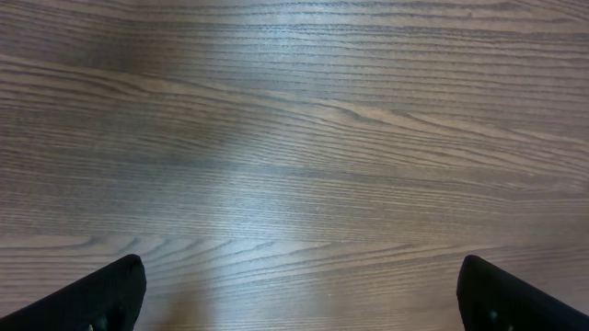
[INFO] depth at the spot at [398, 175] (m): 0.339
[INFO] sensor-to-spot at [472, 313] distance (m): 0.082
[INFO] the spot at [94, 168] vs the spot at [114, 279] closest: spot at [114, 279]
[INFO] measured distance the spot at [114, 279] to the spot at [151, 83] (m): 0.212
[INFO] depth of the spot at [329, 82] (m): 0.283
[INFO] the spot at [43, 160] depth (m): 0.258
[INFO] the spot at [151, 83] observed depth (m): 0.252
